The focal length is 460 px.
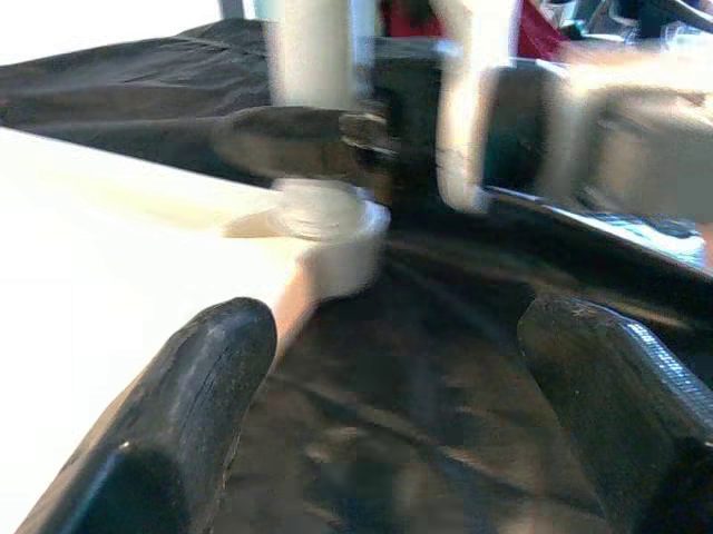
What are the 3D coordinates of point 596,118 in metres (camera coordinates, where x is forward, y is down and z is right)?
(0.129, -0.043, 0.068)

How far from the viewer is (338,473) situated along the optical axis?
14.9 centimetres

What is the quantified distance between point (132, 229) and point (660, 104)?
21.8 centimetres

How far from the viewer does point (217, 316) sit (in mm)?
82

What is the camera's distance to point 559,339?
8.6 centimetres

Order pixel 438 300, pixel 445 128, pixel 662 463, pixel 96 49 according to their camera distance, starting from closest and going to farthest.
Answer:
pixel 662 463
pixel 445 128
pixel 438 300
pixel 96 49

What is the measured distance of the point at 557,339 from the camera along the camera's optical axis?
0.087m

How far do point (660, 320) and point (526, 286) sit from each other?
0.187 ft

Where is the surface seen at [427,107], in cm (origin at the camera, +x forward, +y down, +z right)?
(14.8, -5.3, 2.2)

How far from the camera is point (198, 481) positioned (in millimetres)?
63

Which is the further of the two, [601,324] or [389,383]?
[389,383]

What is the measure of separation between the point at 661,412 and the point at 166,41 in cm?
66.9

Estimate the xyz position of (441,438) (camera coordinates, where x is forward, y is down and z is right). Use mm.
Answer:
(157, 59, 28)

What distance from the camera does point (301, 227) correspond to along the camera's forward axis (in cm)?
19.6

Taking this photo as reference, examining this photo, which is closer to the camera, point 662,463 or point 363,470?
point 662,463

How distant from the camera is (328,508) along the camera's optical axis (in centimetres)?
14.1

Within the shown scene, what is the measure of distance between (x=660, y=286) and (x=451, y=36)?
0.151 meters

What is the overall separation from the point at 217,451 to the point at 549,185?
0.424ft

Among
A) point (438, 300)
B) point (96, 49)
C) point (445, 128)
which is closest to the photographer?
point (445, 128)

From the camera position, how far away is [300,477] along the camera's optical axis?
0.489 feet

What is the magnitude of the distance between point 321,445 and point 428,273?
0.101m

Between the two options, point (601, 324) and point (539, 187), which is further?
point (539, 187)

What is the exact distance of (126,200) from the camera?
233 millimetres
